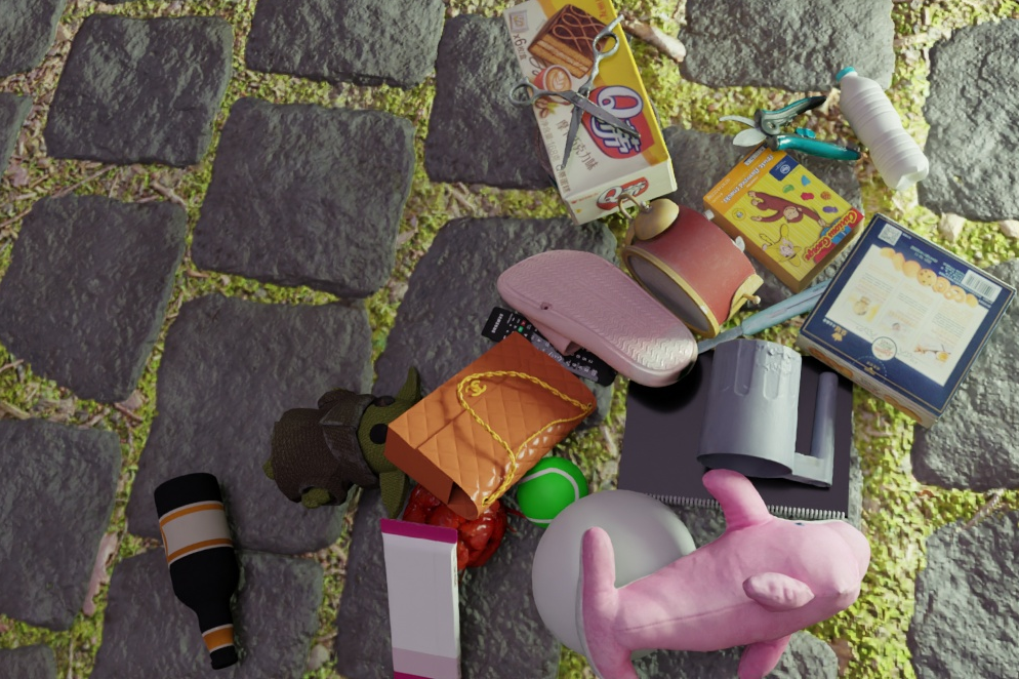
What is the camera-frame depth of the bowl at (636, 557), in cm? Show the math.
Edge pixels: (666, 505), (545, 627)
Real size across the view: about 14.8 cm
Size in the image = sqrt((666 - 545)^2 + (627 - 505)^2) = 172 px
Focal length: about 940 px
Depth = focal length * real size / size in the image = 940 * 14.8 / 172 = 80.9 cm
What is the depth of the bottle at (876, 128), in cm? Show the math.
Edge pixels: (842, 68), (915, 184)
Real size across the view: about 13.4 cm
Size in the image = sqrt((915 - 842)^2 + (184 - 68)^2) = 137 px
Depth = focal length * real size / size in the image = 940 * 13.4 / 137 = 91.9 cm
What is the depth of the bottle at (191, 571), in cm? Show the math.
Edge pixels: (183, 475), (226, 668)
Real size across the view: about 18.9 cm
Size in the image = sqrt((226 - 183)^2 + (668 - 475)^2) = 198 px
Depth = focal length * real size / size in the image = 940 * 18.9 / 198 = 89.7 cm
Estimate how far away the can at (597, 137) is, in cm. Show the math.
Edge pixels: (547, 151), (655, 116)
Real size across the view: about 11.8 cm
Size in the image = sqrt((655 - 547)^2 + (151 - 116)^2) = 114 px
Depth = focal length * real size / size in the image = 940 * 11.8 / 114 = 97.3 cm
